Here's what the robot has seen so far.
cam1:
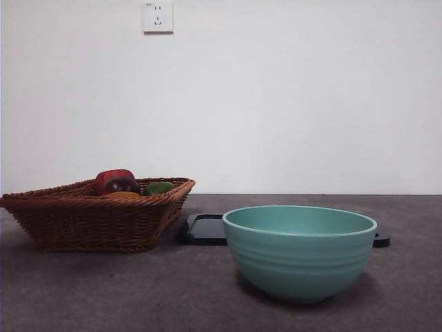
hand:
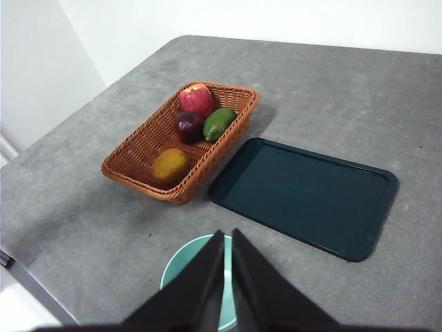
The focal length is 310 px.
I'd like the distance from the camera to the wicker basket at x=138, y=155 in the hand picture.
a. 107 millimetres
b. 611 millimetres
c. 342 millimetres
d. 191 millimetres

b

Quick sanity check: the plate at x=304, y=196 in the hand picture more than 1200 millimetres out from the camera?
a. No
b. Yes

a

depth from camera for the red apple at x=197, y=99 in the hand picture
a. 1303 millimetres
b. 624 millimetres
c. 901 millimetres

b

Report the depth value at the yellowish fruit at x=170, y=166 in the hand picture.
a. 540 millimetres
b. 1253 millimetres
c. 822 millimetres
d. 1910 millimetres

a

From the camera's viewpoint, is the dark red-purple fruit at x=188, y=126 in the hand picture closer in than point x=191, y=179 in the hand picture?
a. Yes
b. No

b

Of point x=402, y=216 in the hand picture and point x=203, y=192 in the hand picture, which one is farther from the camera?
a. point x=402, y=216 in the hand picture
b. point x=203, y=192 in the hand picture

b

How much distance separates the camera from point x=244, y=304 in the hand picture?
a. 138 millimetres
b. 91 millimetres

b

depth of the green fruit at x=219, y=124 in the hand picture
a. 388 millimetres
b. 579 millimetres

b

